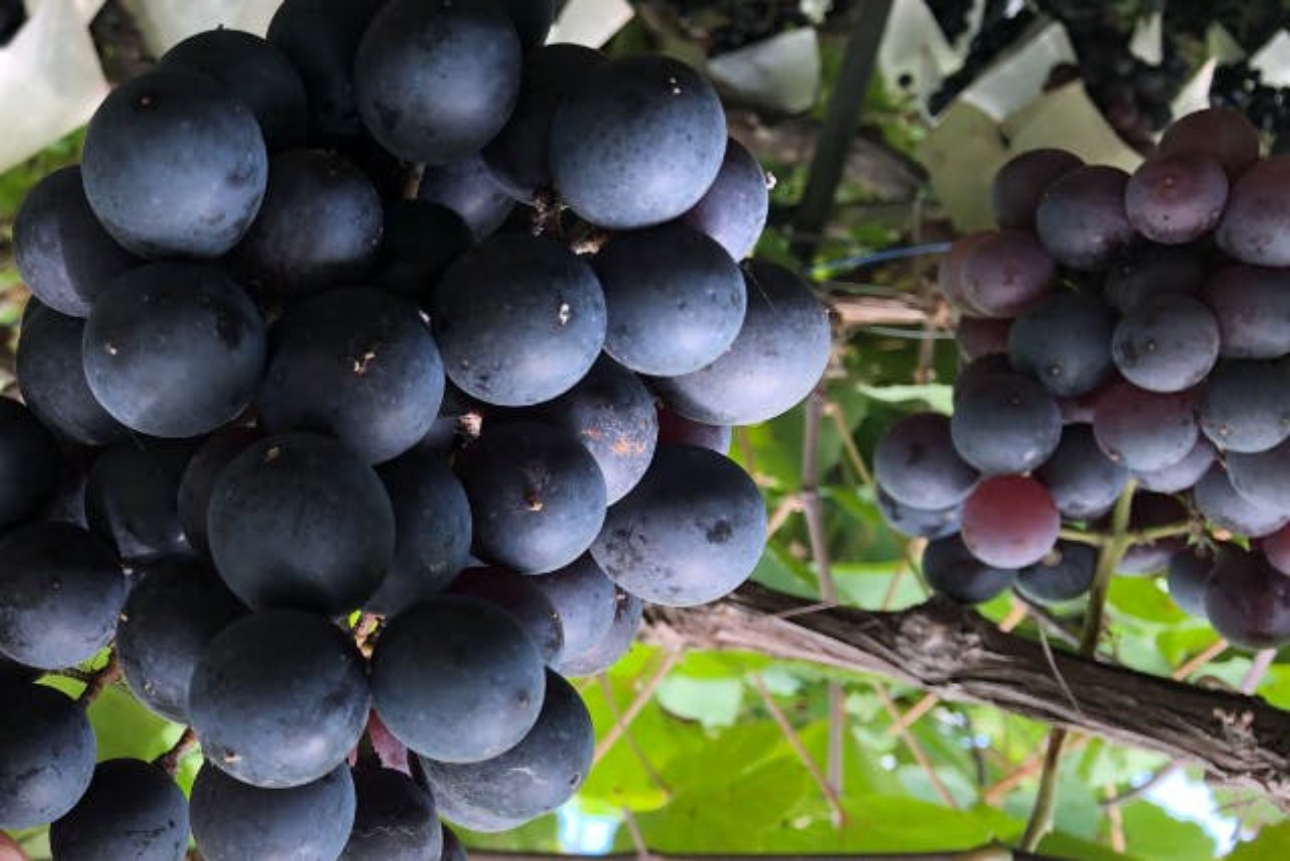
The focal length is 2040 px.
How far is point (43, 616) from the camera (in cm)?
35.8
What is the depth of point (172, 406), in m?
0.343
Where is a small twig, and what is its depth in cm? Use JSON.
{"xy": [799, 749], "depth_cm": 59.8}
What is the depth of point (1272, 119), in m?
0.685
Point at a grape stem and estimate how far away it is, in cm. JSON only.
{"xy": [1089, 646], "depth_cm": 52.6}
